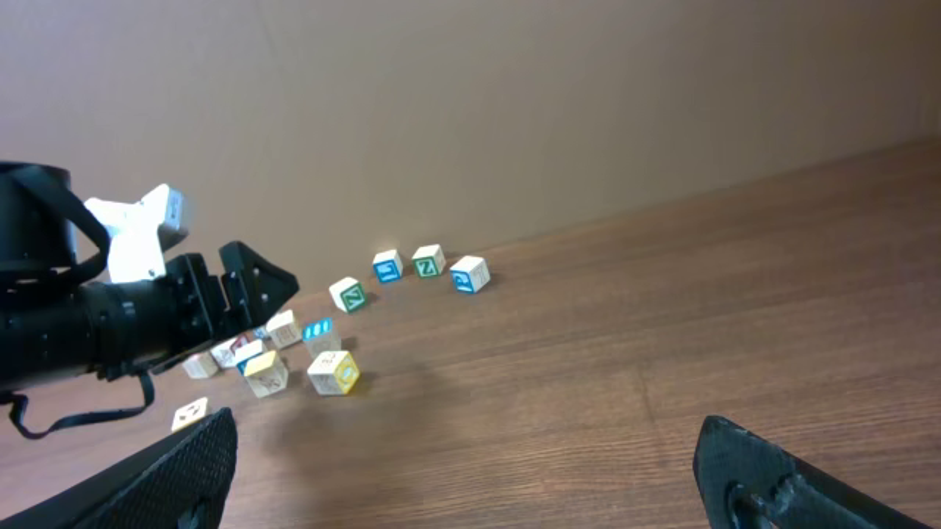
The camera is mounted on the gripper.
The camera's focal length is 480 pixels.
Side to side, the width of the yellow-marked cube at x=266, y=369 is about 4 cm.
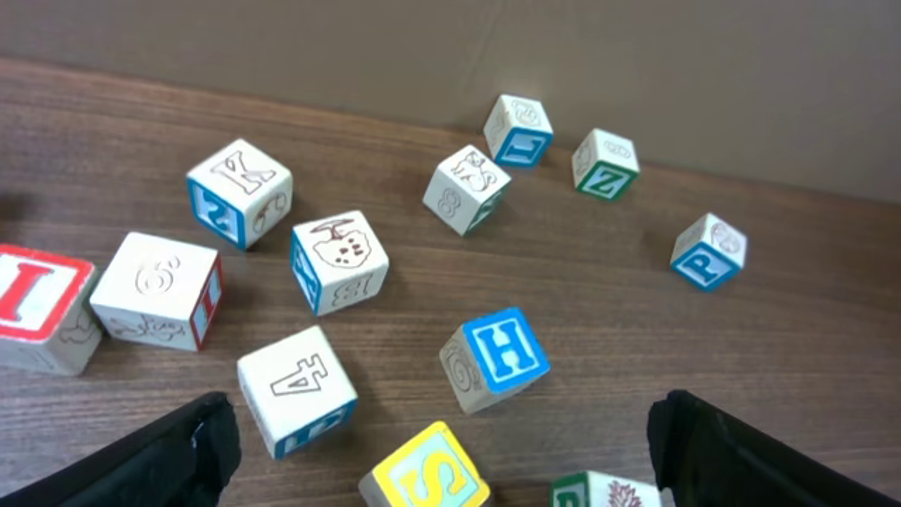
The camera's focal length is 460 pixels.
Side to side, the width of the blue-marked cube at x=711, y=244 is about 4 cm.
